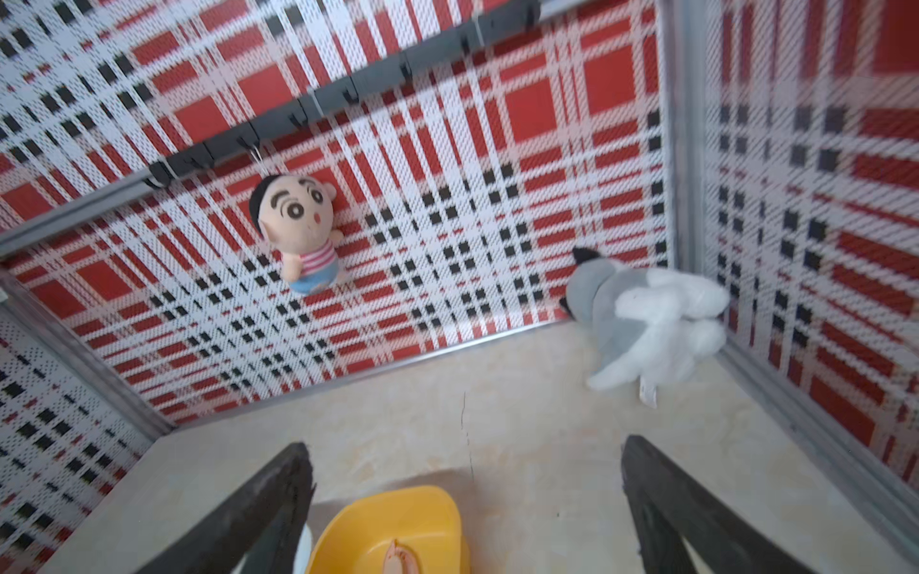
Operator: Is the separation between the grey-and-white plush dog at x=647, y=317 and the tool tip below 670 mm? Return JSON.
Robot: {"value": true}
